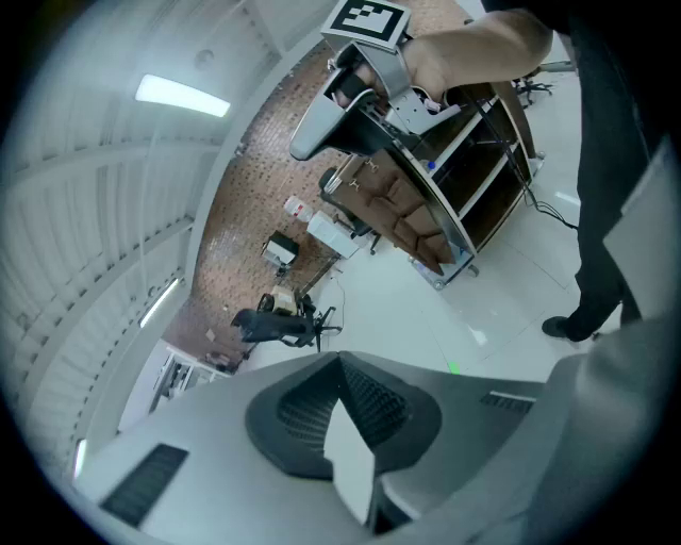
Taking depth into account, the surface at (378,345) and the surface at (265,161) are 4.1m apart.
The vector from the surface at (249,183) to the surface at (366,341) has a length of 4.1m.
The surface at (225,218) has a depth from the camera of 3.6m.
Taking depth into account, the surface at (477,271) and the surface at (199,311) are 8.6m apart.
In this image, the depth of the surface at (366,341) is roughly 2.5m.
